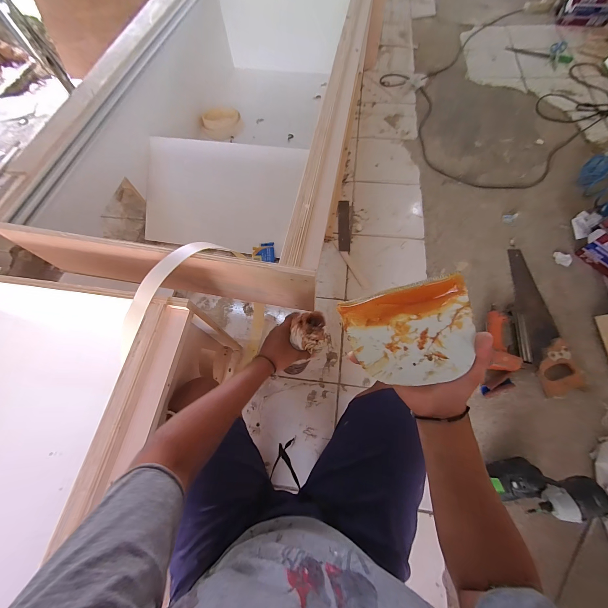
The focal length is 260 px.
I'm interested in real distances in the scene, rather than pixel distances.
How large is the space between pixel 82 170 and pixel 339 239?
895 mm

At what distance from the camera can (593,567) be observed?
63.0 centimetres

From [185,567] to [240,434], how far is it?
0.680 feet

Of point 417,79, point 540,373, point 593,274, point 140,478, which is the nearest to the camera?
point 140,478

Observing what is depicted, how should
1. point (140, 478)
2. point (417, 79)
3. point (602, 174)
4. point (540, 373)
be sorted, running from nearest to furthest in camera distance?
point (140, 478) → point (540, 373) → point (602, 174) → point (417, 79)

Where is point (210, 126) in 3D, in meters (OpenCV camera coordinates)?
(-0.491, -0.931, 1.339)

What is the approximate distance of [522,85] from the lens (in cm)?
150.6

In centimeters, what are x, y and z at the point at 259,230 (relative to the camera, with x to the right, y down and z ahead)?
(-21.5, -35.5, 123.9)

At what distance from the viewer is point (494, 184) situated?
1.159 metres

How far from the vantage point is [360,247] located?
1032mm

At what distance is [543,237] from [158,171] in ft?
5.275

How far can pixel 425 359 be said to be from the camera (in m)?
0.305

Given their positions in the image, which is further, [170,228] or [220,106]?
[220,106]

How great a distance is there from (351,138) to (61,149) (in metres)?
1.169

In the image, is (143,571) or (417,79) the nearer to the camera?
(143,571)

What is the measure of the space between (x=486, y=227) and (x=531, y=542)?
3.401 ft

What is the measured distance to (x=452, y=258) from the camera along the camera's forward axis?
40.54 inches

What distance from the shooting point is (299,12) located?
1490mm

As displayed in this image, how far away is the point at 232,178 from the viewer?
1196 mm

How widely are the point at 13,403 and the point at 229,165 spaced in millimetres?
1225

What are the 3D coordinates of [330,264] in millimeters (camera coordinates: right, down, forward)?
(105, -157, 1023)

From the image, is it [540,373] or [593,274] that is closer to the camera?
[540,373]

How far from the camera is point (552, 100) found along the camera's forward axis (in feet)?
4.604
